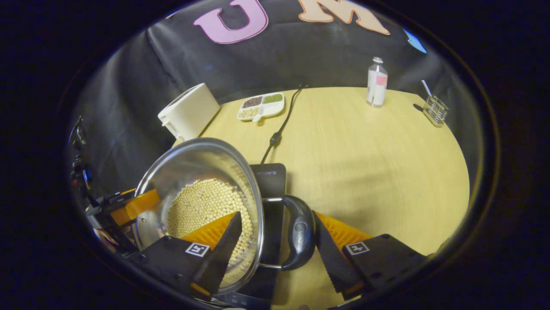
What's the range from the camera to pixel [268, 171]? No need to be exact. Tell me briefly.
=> Measured from the camera, pixel [268, 171] is 222mm away.
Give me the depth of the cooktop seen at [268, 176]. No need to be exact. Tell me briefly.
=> In this image, the depth of the cooktop seen at [268, 176] is roughly 216mm.
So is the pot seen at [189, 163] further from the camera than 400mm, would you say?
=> No
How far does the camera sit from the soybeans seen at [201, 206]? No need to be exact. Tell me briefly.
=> Looking through the camera, the soybeans seen at [201, 206] is about 207mm away.
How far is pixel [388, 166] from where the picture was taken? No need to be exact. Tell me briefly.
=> The depth of pixel [388, 166] is 220mm.
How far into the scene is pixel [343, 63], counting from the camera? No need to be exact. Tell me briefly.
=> Along the camera's viewing axis, pixel [343, 63] is 357mm out.
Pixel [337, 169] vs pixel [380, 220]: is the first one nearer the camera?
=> No
